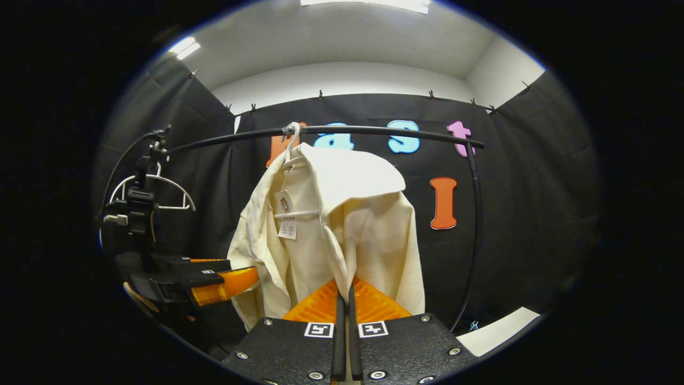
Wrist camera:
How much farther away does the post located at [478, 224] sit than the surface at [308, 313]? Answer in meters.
0.221 meters

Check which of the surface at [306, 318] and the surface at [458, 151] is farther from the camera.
The surface at [458, 151]

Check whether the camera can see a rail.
Yes

